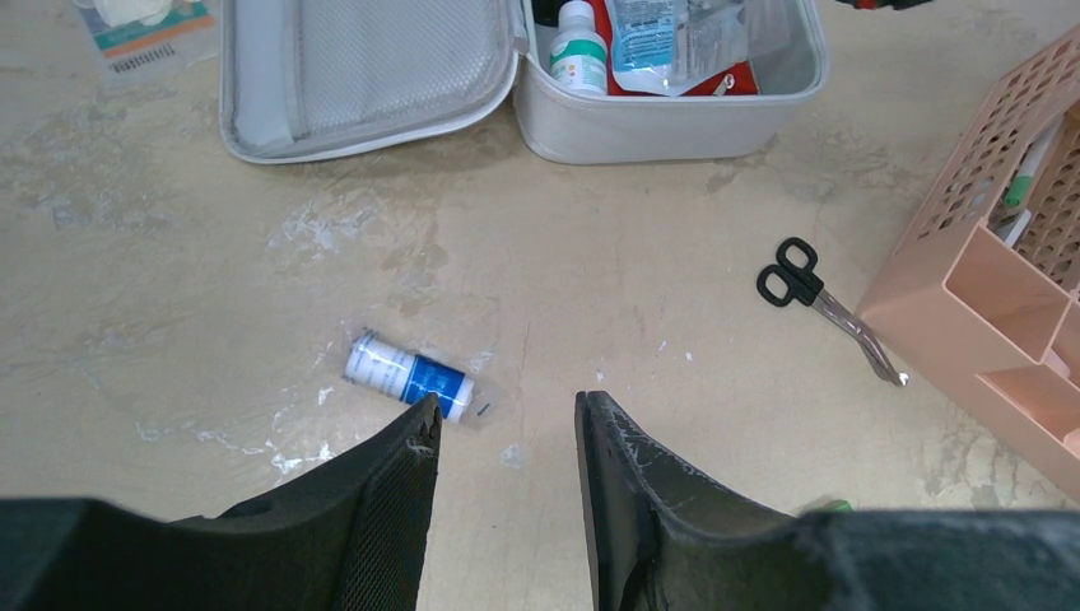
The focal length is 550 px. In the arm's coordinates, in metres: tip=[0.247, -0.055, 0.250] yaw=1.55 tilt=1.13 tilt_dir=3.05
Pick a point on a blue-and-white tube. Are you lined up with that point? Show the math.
Blue-and-white tube: pixel (403, 374)
Where the gripper would land if lowered vertically: (484, 446)
Offset right in the image ≈ -0.054 m
Offset up in the image ≈ 0.042 m
Image right, in the arm's axes = (cos(yaw), sin(yaw)) = (cos(1.55), sin(1.55)) = (0.021, 1.000)
Image up, in the arm's axes = (-sin(yaw), cos(yaw)) = (-1.000, 0.021)
Move = offset right × image right + offset up × image up = -0.054 × (0.021, 1.000) + 0.042 × (-1.000, 0.021) = (-0.043, -0.053) m
New position = tip + move = (0.247, -0.055) + (-0.043, -0.053) = (0.204, -0.108) m
Distance to move = √((-0.043)² + (-0.053)²) = 0.068 m
Lined up (within 0.02 m)? 0.068 ≥ 0.02, so no
